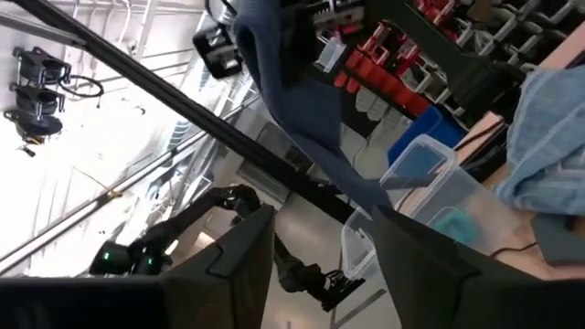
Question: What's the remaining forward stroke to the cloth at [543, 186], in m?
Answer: about 0.244 m

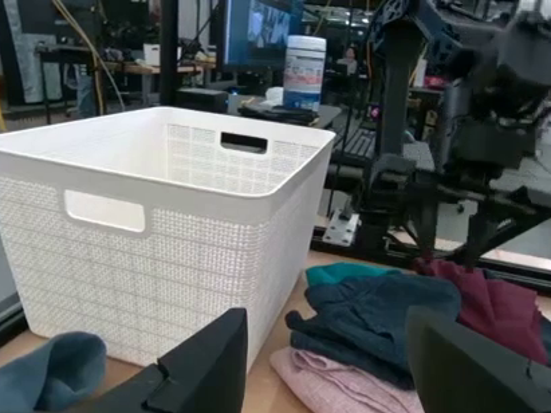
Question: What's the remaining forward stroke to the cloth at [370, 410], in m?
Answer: about 0.215 m

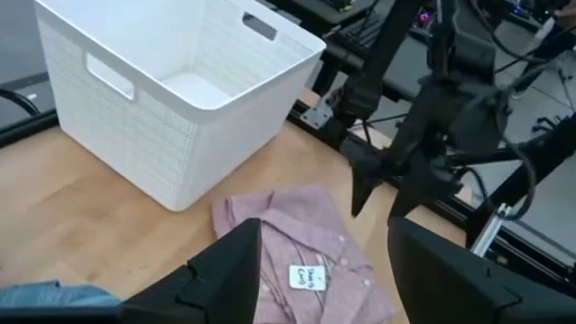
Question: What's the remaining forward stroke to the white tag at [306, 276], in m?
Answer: about 0.323 m

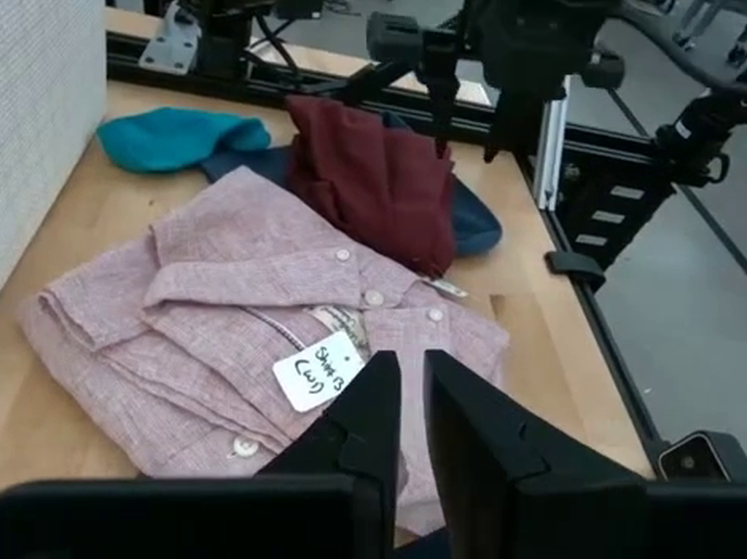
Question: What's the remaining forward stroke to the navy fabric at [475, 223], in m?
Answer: about 0.386 m

